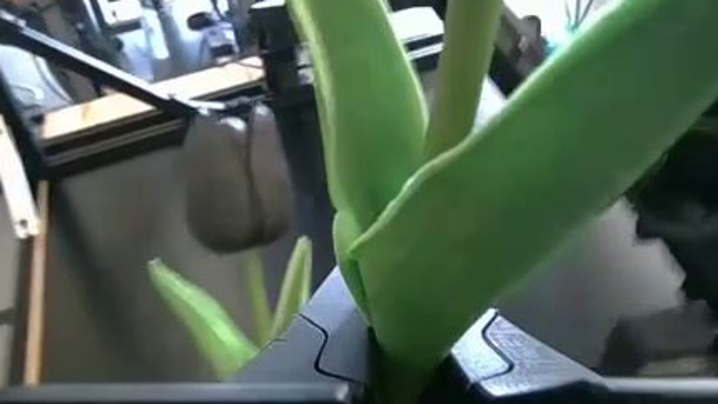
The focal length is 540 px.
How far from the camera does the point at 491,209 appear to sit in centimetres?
6.9

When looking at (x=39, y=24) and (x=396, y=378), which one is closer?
(x=396, y=378)

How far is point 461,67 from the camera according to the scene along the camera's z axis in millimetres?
75

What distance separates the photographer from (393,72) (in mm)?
88

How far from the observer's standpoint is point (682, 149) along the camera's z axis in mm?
300

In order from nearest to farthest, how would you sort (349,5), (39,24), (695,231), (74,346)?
(349,5) → (695,231) → (74,346) → (39,24)

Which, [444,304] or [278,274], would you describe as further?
[278,274]

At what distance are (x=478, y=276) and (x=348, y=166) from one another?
2.8 centimetres

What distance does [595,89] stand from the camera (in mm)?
61

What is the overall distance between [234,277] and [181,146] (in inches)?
10.65

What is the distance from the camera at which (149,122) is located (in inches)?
29.43

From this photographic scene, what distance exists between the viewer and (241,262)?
56.1 cm

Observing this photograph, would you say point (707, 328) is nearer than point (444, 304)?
No

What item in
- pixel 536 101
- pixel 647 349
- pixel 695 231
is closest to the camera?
pixel 536 101

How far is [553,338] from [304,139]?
15.69 inches

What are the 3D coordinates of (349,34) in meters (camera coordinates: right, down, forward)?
(-0.002, -0.028, 0.088)

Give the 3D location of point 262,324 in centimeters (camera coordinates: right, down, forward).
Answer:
(-8.7, 11.0, 49.1)

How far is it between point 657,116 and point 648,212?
31.5 centimetres

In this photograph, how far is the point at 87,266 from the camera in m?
0.575

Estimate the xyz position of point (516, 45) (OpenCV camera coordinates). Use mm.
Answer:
(118, -117, 406)

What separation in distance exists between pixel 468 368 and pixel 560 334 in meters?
0.447

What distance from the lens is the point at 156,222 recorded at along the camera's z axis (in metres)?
0.617
